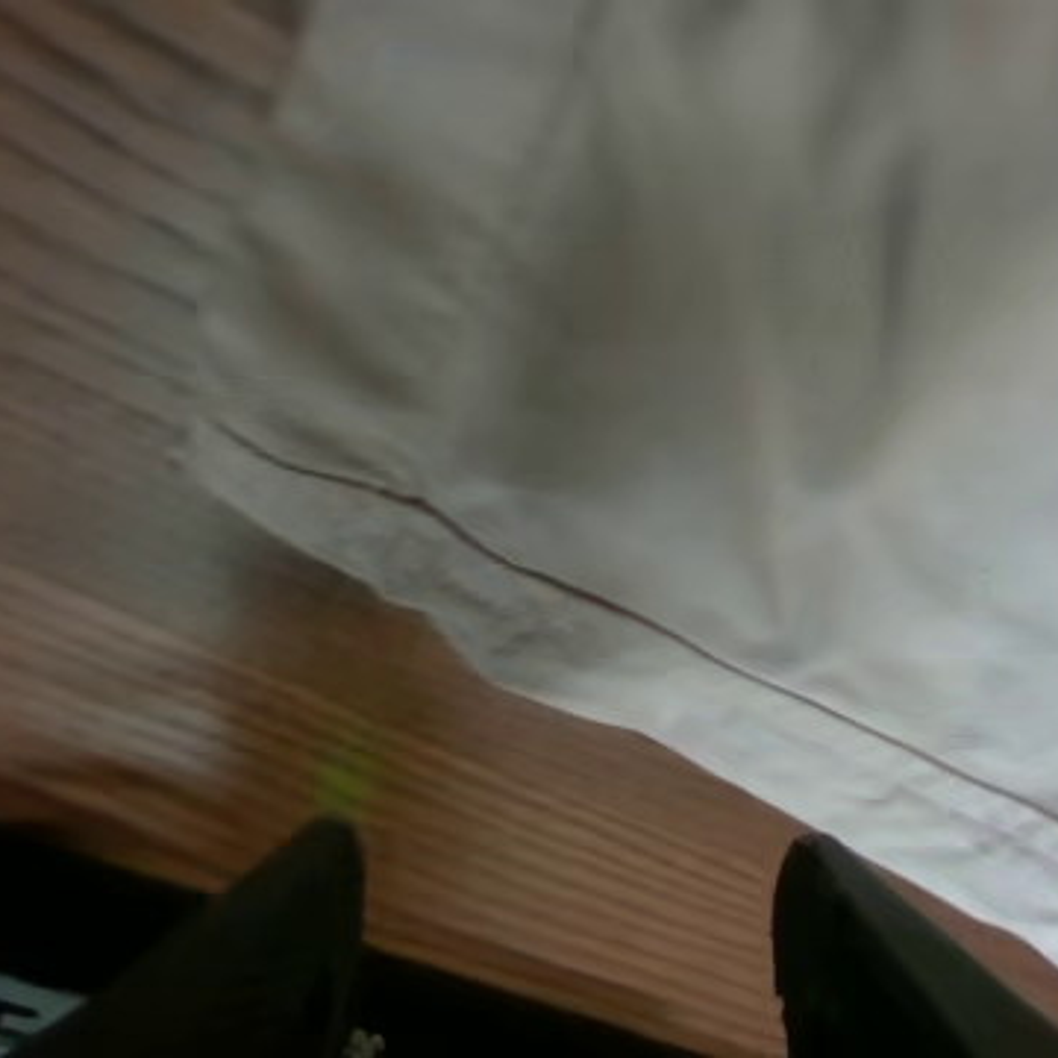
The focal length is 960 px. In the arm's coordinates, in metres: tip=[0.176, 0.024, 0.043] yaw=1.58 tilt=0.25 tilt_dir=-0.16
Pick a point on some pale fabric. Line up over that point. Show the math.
Pale fabric: at (877, 365)
Spot straight below the gripper: (589, 517)
Gap right in the image ~ 0.035 m
Gap up in the image ~ 0.027 m
Image right, in the arm's axes = (cos(yaw), sin(yaw)) = (cos(1.58), sin(1.58)) = (-0.009, 1.000)
Image up, in the arm's axes = (-sin(yaw), cos(yaw)) = (-1.000, -0.009)
Move = gap right * image right + gap up * image up = 0.035 * (-0.009, 1.000) + 0.027 * (-1.000, -0.009) = (-0.027, 0.035) m
Goal = tip + move = (0.176, 0.024) + (-0.027, 0.035) = (0.149, 0.059) m
Distance to move = sqrt((-0.027)**2 + 0.035**2) = 0.044 m
Lined up before the move (within 0.02 m)? 0.044 >= 0.02, so no
